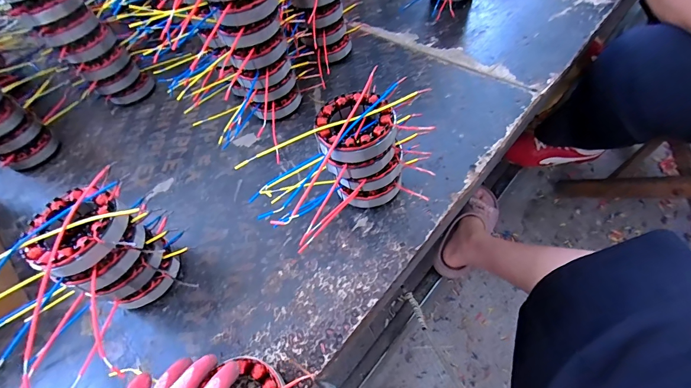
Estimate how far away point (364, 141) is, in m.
0.349
